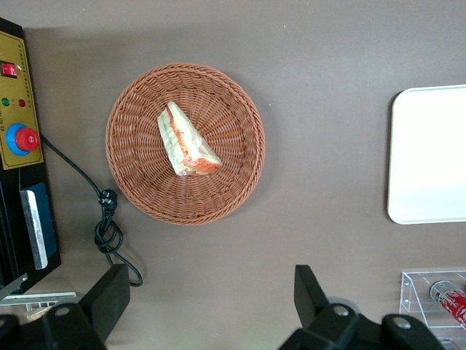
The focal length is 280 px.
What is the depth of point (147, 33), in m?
0.524
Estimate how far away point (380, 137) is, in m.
0.544
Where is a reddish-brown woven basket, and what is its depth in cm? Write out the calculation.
Location: (217, 106)
Opposite edges: (162, 66), (209, 222)
Size in the image = sqrt((209 - 162)^2 + (222 - 66)^2) = 163 px
Physical size: about 29.1 cm
Depth = focal length * physical size / size in the image = 280 * 29.1 / 163 = 50.0 cm
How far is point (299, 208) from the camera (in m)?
0.581
